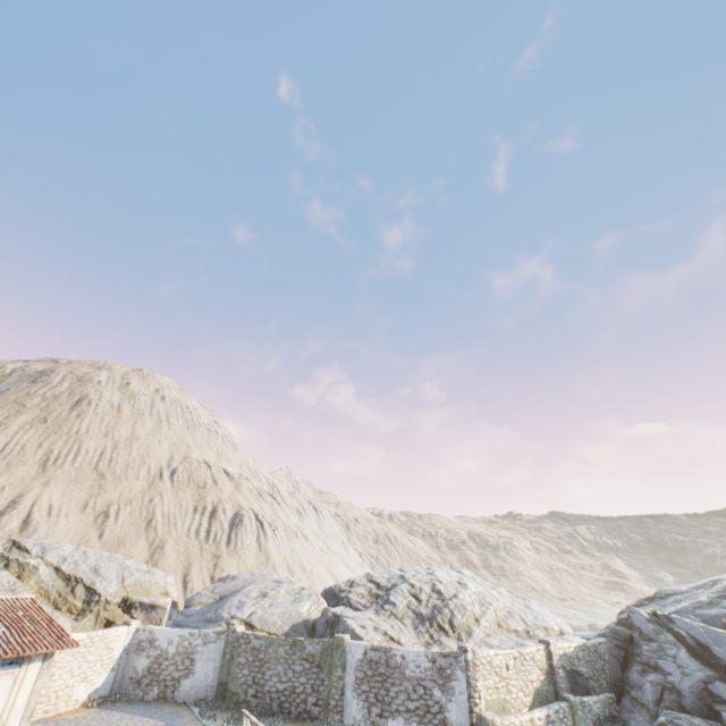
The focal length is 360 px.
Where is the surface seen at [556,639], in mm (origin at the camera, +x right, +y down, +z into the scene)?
(12396, 17704, 23266)

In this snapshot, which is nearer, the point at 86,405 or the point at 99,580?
the point at 99,580

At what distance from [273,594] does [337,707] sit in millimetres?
8860

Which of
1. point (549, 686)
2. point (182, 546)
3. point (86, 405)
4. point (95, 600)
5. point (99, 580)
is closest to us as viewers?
point (549, 686)

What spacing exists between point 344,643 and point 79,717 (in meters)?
11.9

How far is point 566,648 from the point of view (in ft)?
63.8

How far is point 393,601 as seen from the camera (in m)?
24.4

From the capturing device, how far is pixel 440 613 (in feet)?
76.6

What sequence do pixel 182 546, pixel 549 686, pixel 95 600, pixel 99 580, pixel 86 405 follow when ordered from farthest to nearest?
pixel 86 405 → pixel 182 546 → pixel 99 580 → pixel 95 600 → pixel 549 686

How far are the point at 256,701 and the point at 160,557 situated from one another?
29.3m

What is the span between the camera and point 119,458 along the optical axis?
5459 cm

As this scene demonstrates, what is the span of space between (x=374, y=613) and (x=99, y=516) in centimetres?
3764

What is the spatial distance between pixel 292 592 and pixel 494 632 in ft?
43.9

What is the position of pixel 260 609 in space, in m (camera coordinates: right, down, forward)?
(-6.22, 14.94, 21.98)

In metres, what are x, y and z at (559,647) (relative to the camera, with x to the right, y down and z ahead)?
(10.39, 15.01, 19.17)

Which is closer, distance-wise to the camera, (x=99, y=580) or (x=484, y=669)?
(x=484, y=669)

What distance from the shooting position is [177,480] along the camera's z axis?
185ft

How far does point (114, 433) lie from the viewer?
5956 cm

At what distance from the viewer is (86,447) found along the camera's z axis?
176ft

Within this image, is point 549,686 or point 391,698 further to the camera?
point 549,686

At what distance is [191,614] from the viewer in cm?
2325

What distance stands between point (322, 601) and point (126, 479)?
1638 inches

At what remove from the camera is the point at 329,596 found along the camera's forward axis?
26.4 metres
